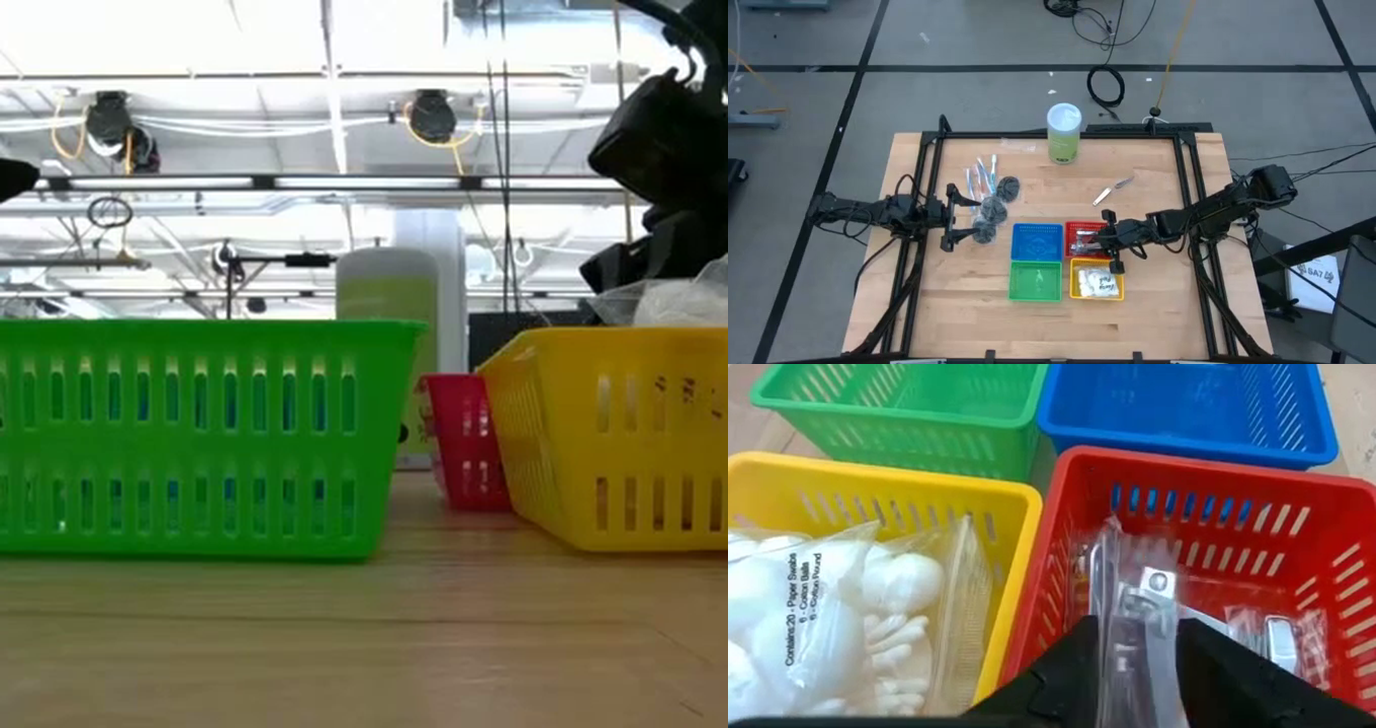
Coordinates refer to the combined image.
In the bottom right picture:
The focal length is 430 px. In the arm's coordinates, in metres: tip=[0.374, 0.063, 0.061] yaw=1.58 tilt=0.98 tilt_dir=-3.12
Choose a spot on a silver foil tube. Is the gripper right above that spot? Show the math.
Silver foil tube: pixel (1135, 631)
Going straight down, the gripper lands at: (1127, 682)
Offset right in the image ≈ 0.002 m
Offset up in the image ≈ 0.017 m
Image right, in the arm's axes = (cos(yaw), sin(yaw)) = (cos(1.58), sin(1.58)) = (-0.009, 1.000)
Image up, in the arm's axes = (-sin(yaw), cos(yaw)) = (-1.000, -0.009)
Move = offset right · image right + offset up · image up = 0.002 · (-0.009, 1.000) + 0.017 · (-1.000, -0.009) = (-0.017, 0.002) m
New position = tip + move = (0.374, 0.063) + (-0.017, 0.002) = (0.357, 0.065) m
Length of the move = √((-0.017)² + 0.002²) = 0.017 m
Lined up (within 0.02 m)? 0.017 < 0.02, so yes
